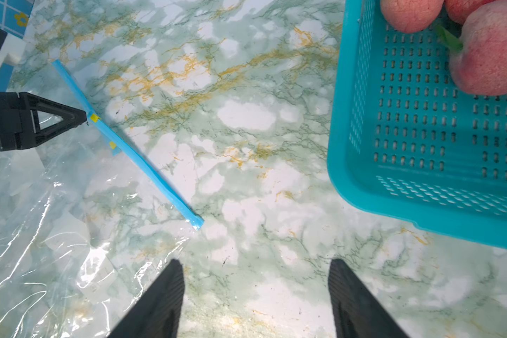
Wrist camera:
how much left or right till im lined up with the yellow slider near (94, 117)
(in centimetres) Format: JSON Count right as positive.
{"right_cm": -26.1}
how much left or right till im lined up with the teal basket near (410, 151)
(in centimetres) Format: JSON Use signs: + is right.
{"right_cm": 17.8}
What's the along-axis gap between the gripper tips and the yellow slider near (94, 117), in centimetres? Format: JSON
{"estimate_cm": 30.1}
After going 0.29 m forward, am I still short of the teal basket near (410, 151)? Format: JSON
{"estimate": false}
